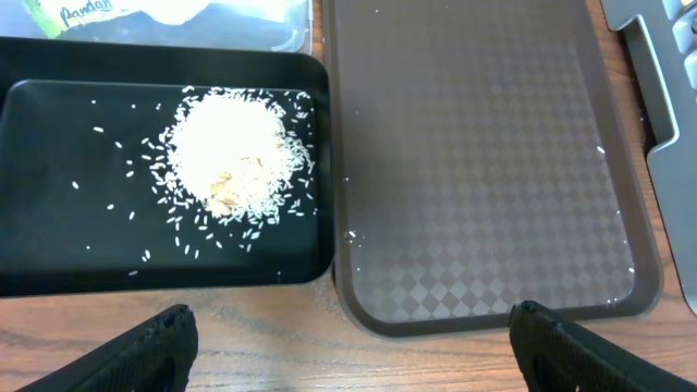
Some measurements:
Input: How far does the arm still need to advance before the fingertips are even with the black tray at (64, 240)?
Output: 5.9 inches forward.
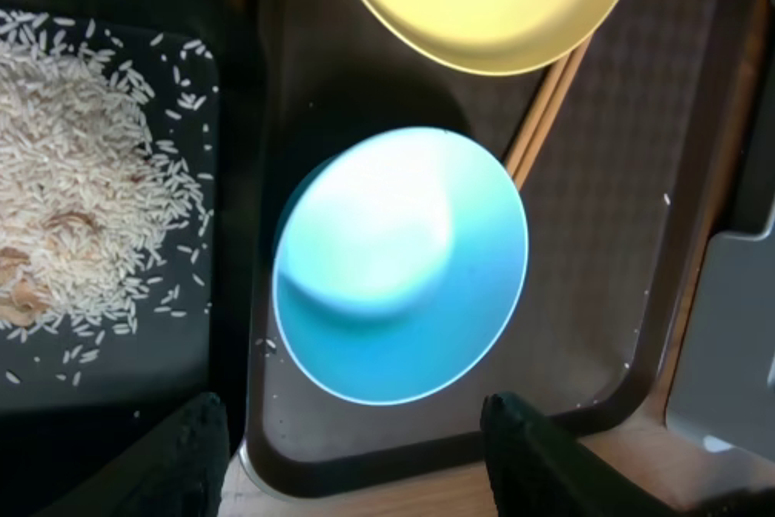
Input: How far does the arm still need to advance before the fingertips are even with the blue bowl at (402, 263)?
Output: 6.1 inches forward.
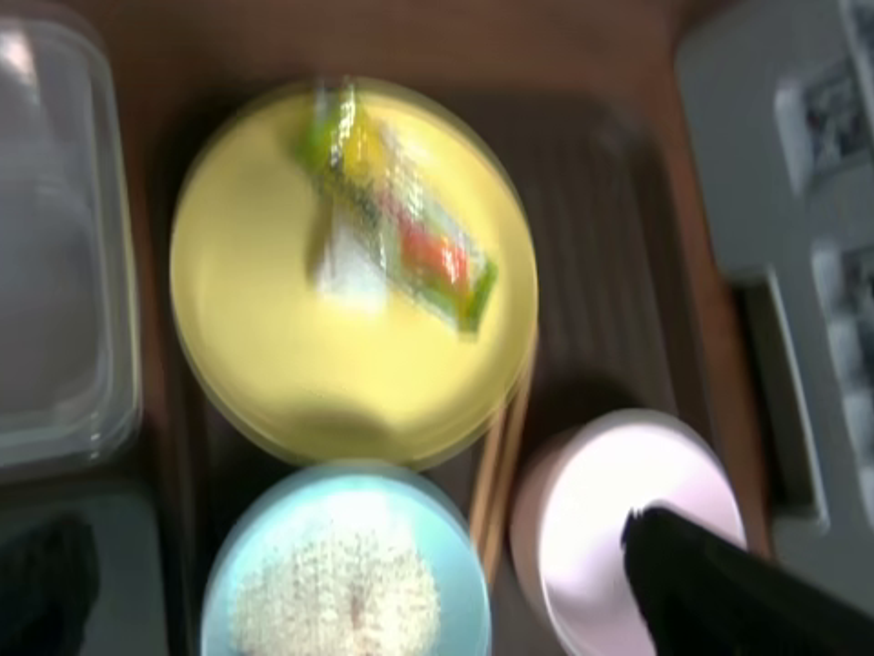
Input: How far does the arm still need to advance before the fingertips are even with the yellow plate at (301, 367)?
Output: 7.1 inches forward.
